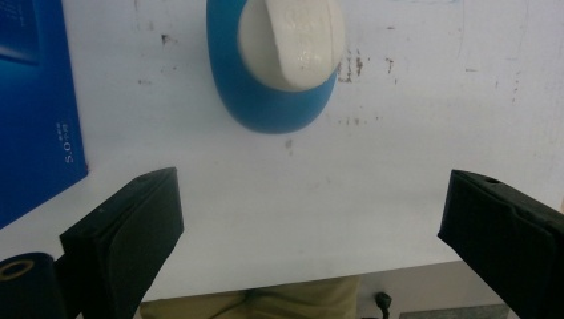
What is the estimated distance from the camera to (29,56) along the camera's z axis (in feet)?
0.602

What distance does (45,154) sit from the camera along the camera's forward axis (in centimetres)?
19.8

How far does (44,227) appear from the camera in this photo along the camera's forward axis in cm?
26.2

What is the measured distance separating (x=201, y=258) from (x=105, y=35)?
8.81 inches

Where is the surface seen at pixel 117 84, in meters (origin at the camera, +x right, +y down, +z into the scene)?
(-0.141, -0.065, 0.246)

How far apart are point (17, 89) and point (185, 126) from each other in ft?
0.385

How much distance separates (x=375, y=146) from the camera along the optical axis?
0.310 m

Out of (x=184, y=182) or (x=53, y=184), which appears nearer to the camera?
(x=53, y=184)

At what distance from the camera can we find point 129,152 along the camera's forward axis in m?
0.261

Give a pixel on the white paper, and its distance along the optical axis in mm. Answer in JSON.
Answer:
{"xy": [373, 166], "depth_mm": 314}

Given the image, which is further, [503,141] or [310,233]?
[503,141]

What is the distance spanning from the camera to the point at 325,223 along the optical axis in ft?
1.048

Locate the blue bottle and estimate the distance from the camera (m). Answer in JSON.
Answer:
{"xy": [283, 67], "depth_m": 0.078}

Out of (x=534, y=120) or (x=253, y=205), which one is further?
(x=534, y=120)

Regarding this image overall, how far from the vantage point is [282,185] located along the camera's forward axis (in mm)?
299

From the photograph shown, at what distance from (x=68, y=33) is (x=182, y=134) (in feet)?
0.387

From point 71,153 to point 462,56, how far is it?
0.383 metres

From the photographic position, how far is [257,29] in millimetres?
81

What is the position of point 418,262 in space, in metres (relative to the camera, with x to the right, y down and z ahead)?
(0.171, 0.129, 0.361)
